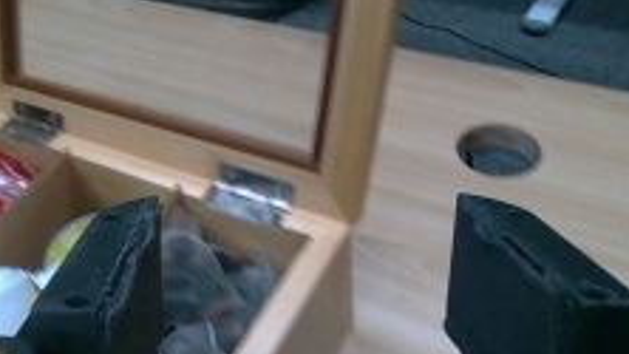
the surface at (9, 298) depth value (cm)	24.0
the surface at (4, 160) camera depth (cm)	32.5
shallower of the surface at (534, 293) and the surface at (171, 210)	surface at (534, 293)
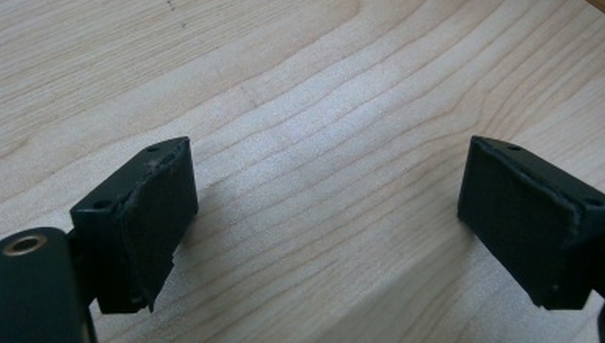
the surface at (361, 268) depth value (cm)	9.3
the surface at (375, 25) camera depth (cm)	12.9
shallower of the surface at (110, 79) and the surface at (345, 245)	surface at (345, 245)
